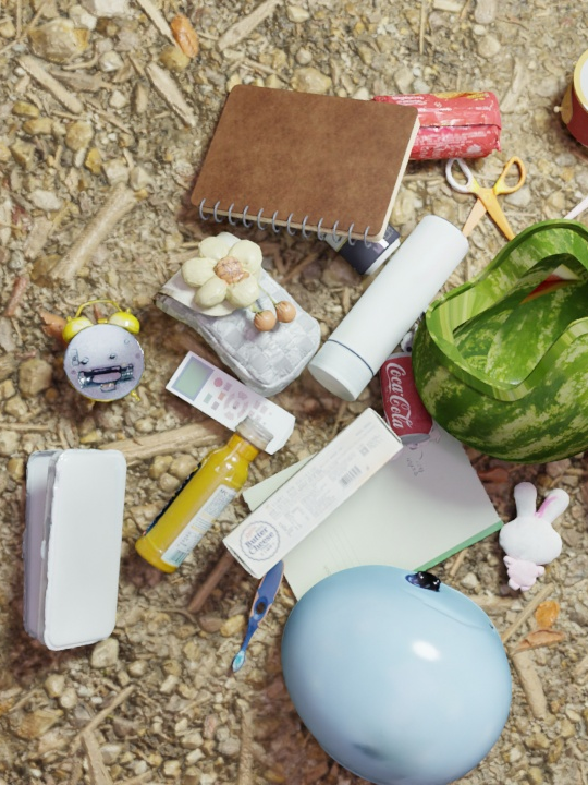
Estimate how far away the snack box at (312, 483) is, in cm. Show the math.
Edges: (237, 561), (386, 424)
Actual size ≈ 21.8 cm
Size in pixels = √((386 − 237)² + (561 − 424)²) = 202 px
Focal length ≈ 1000 px
Distance from the camera = focal length × actual size ÷ size in pixels = 1000 × 21.8 ÷ 202 = 107.9 cm
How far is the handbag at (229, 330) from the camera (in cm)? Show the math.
Edges: (179, 269), (298, 375)
Actual size ≈ 17.2 cm
Size in pixels = √((298 − 179)² + (375 − 269)²) = 159 px
Distance from the camera = focal length × actual size ÷ size in pixels = 1000 × 17.2 ÷ 159 = 108.2 cm
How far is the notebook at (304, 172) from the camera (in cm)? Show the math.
Edges: (207, 146), (404, 174)
Actual size ≈ 21.7 cm
Size in pixels = √((404 − 207)² + (174 − 146)²) = 199 px
Distance from the camera = focal length × actual size ÷ size in pixels = 1000 × 21.7 ÷ 199 = 109.0 cm
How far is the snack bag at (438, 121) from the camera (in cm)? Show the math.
Edges: (373, 99), (494, 93)
Actual size ≈ 13.9 cm
Size in pixels = √((494 − 373)² + (99 − 93)²) = 121 px
Distance from the camera = focal length × actual size ÷ size in pixels = 1000 × 13.9 ÷ 121 = 114.9 cm
